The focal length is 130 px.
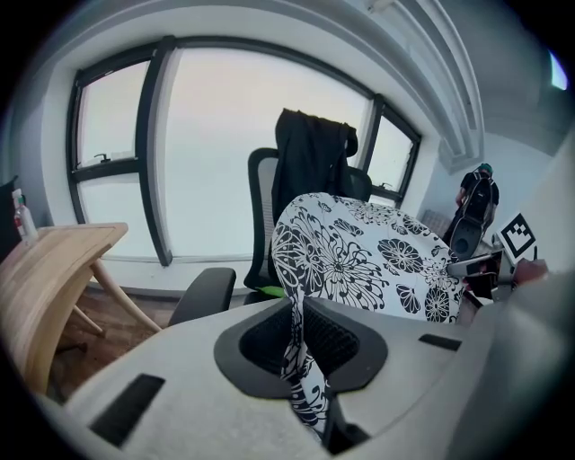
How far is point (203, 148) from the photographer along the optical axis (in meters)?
0.645

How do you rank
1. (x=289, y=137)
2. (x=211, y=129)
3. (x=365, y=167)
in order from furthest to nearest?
(x=365, y=167)
(x=211, y=129)
(x=289, y=137)

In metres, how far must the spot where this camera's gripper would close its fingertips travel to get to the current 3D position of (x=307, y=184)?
0.359

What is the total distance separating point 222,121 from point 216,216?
59.0 centimetres

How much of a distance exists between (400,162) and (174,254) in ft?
7.592

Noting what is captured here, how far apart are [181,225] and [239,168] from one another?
21.68 inches

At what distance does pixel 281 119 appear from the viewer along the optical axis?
1.253ft

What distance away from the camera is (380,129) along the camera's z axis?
36.06 inches

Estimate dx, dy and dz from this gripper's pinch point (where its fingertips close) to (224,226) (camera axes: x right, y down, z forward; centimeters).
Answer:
(-46.4, -7.8, 78.9)

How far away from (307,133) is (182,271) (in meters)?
1.008

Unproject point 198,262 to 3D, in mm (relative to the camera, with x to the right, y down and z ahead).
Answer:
(-653, 234, 856)

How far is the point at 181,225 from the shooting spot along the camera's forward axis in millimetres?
792

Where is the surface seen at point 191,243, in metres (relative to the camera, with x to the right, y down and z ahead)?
(-0.709, 0.099, 0.864)

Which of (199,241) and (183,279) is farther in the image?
(199,241)

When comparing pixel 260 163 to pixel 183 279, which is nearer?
pixel 260 163

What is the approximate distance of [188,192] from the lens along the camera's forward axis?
722 mm

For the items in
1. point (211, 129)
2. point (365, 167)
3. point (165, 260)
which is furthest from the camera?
point (365, 167)

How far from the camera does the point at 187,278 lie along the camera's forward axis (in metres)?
0.684

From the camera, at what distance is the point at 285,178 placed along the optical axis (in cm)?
38.7

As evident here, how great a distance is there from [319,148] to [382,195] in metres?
1.250

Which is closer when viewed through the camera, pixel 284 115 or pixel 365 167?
pixel 284 115

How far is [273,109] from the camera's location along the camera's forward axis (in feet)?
2.166

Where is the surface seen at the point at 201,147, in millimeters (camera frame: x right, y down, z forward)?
(-509, -482, 638)

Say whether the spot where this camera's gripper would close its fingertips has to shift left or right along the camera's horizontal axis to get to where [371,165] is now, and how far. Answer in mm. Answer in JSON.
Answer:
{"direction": "right", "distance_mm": 745}

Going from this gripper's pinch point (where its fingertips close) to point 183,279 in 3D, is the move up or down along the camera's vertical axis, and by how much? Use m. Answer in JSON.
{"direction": "down", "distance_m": 0.244}

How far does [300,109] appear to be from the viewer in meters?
0.702

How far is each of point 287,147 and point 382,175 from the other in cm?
125.3
